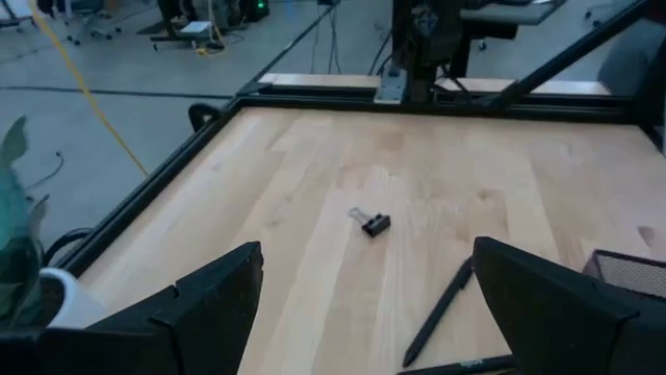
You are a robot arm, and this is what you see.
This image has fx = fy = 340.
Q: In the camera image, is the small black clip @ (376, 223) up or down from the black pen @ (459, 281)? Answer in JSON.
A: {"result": "up"}
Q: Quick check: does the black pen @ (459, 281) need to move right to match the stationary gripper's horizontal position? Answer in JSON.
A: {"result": false}
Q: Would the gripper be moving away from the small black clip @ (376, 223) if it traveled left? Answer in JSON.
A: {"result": true}
